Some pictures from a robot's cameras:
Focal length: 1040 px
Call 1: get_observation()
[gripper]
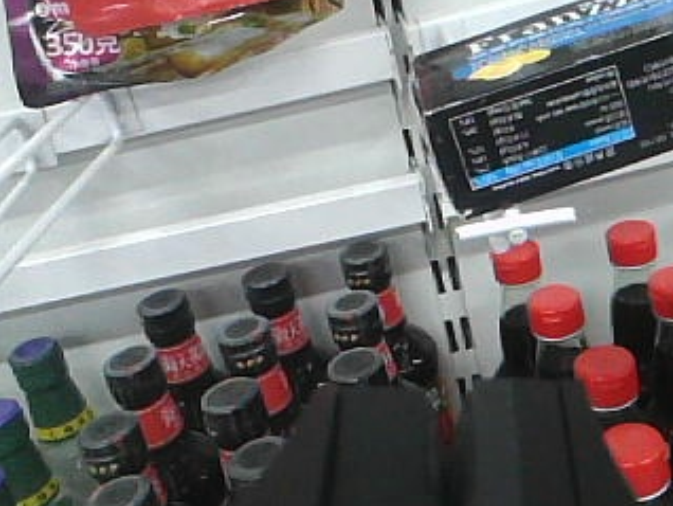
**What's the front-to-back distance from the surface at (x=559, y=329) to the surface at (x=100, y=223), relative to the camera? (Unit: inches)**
3.9 in

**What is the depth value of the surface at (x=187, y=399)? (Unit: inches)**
26.7 in

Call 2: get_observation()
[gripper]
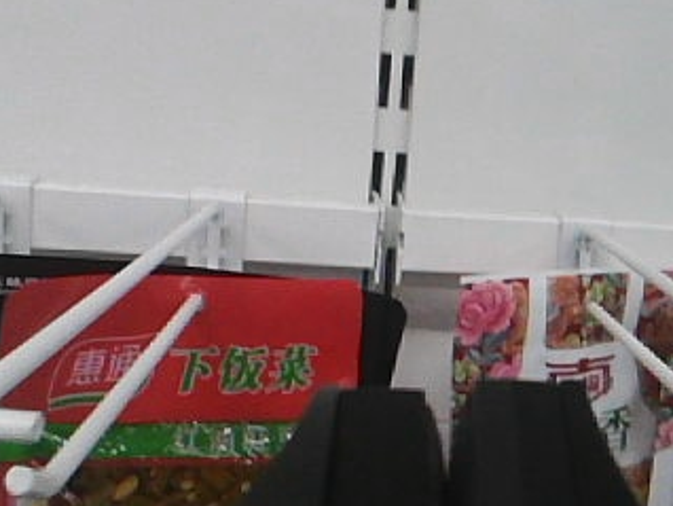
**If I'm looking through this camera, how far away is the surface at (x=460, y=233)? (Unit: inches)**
19.9 in

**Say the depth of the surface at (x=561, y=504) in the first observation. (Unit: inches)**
3.6 in

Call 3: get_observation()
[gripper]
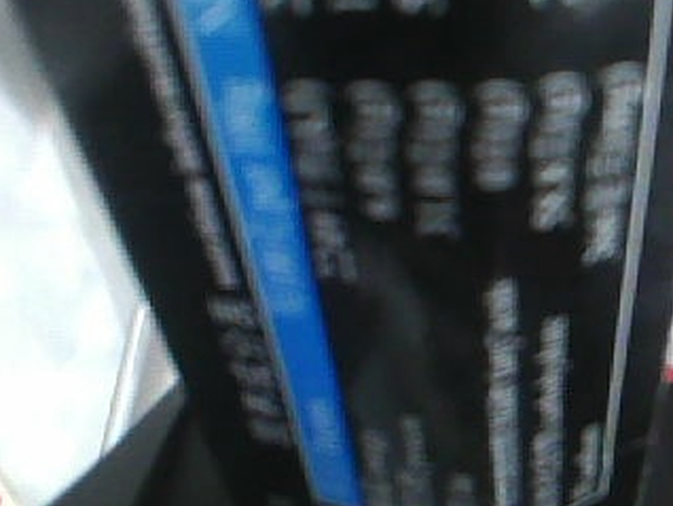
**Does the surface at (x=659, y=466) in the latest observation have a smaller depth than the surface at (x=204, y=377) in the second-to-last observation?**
yep

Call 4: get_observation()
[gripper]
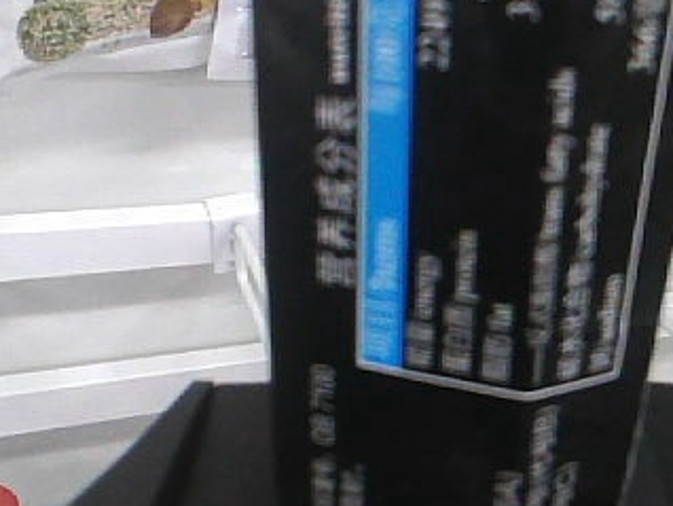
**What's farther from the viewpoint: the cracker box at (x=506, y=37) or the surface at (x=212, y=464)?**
the surface at (x=212, y=464)

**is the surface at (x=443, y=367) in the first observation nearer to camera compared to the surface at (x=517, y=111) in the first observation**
nope

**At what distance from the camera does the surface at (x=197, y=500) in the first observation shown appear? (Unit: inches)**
23.9 in

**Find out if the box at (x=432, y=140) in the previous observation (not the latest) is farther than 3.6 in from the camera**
nope

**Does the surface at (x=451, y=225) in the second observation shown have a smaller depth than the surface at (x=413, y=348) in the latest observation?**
nope

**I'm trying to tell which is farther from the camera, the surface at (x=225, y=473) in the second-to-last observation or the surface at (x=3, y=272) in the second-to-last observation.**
the surface at (x=3, y=272) in the second-to-last observation

